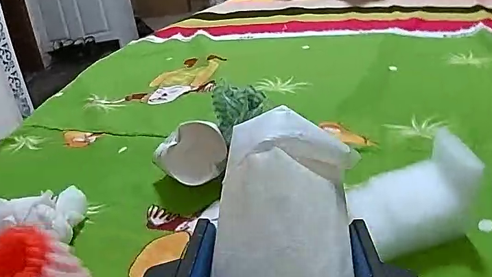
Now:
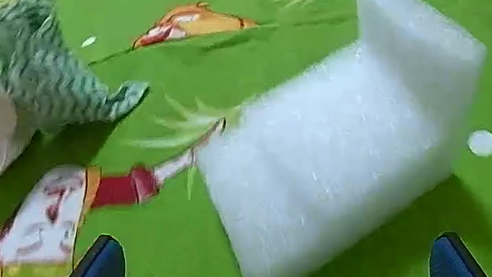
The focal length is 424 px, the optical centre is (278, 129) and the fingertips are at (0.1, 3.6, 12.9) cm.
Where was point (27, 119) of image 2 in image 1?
[232, 157]
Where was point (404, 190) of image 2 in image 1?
[434, 237]
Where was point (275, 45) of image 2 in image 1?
[383, 157]
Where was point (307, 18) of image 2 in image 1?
[404, 147]
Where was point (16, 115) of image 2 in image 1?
[227, 152]
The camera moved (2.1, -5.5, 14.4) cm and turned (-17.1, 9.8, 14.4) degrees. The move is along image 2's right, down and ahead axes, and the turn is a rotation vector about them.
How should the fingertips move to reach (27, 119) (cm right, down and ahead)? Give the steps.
In image 1: (232, 157)
Lens distortion: too large to triangulate
Depth by eye ≈ 18.0 cm
Right of the camera ≈ -12.2 cm
Down from the camera ≈ -0.5 cm
From the fingertips = (right, down, depth) − fingertips = (-12.2, -0.5, 18.0) − (0.1, 3.6, 12.9) = (-12.3, -4.1, 5.1) cm
Between the fingers? no
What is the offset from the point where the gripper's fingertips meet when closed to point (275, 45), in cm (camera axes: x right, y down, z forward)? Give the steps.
In image 1: (383, 157)
Lens distortion: too large to triangulate
Depth by eye ≈ 21.6 cm
Right of the camera = (x − centre x) × depth ÷ focal length = (275 − 278) × 21.6 ÷ 424 = -0.2 cm
Down from the camera = (y − centre y) × depth ÷ focal length = (45 − 129) × 21.6 ÷ 424 = -4.3 cm
From the fingertips = (right, down, depth) − fingertips = (-0.2, -4.3, 21.6) − (0.1, 3.6, 12.9) = (-0.3, -7.9, 8.7) cm
Between the fingers? no
